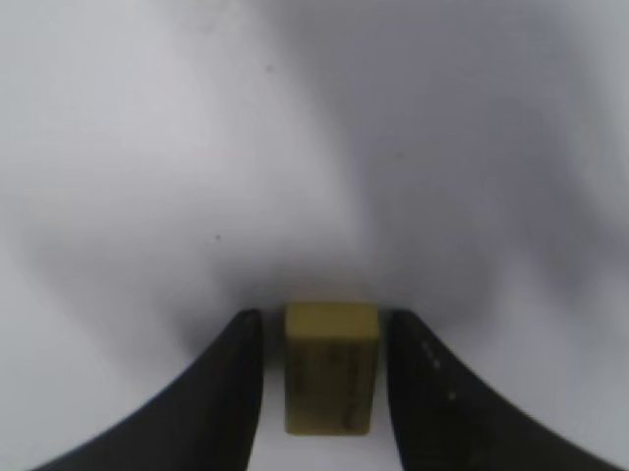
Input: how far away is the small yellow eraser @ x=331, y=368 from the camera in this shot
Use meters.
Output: roughly 0.112 meters
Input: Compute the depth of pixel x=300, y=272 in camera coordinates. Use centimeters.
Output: roughly 11.1 centimeters
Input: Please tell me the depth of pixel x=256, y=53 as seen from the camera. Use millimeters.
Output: roughly 89 millimeters
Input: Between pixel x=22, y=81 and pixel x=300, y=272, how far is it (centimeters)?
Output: roughly 6.7 centimeters
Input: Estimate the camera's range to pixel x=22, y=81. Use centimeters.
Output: roughly 9.1 centimeters
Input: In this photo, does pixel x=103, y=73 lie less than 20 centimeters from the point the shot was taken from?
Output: yes
